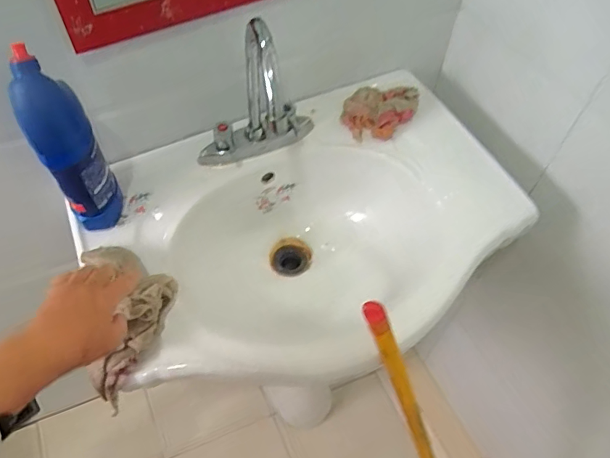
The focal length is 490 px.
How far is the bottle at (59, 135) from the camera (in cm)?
59.5
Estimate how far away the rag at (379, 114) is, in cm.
76.2
